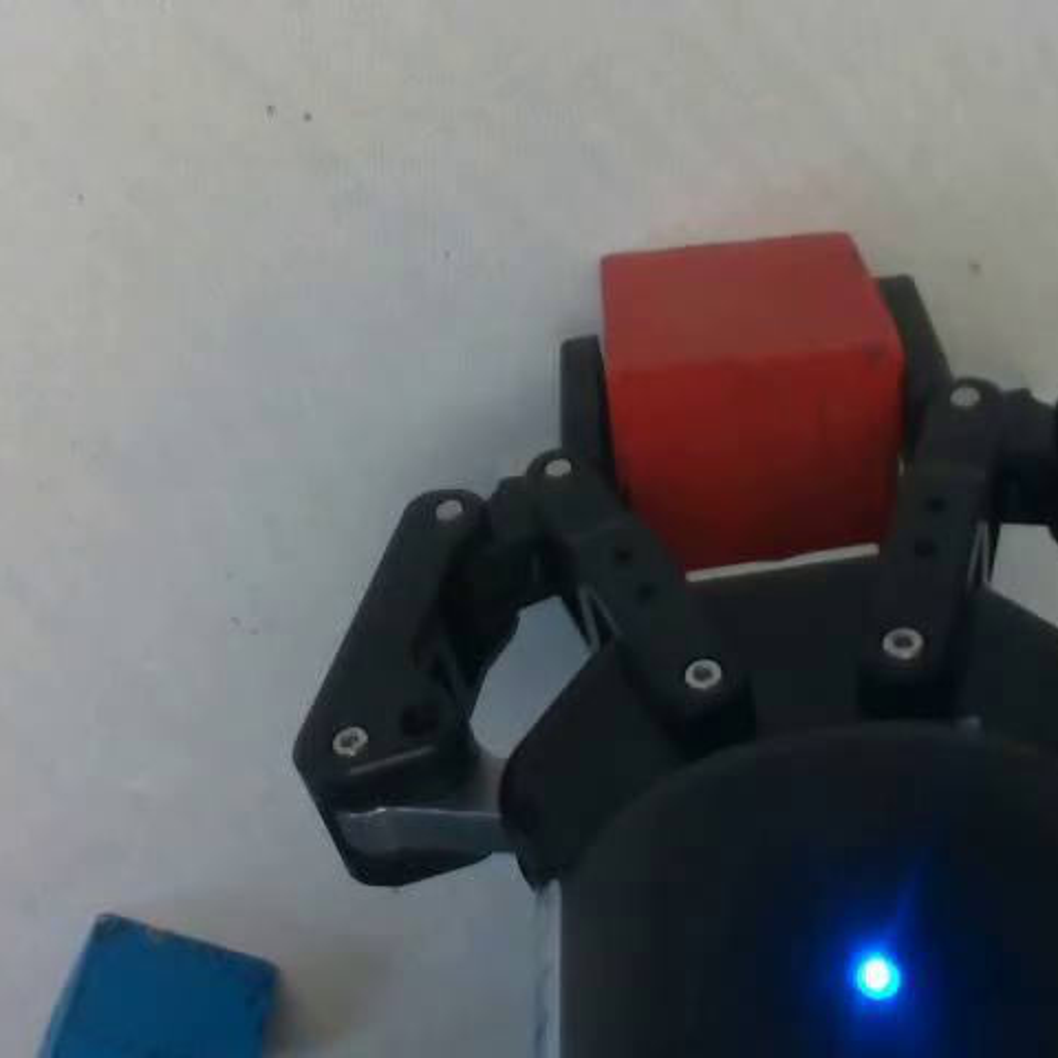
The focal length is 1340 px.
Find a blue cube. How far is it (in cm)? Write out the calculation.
Location: (150, 992)
Edge pixels: (67, 986), (274, 986)
Apparent size = 274 - 67 = 207 px
Actual size ≈ 5.3 cm
Depth = focal length · actual size / apparent size = 1340 · 5.3 / 207 = 34.3 cm
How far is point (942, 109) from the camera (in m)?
0.250
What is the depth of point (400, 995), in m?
0.381
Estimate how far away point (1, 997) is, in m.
0.376
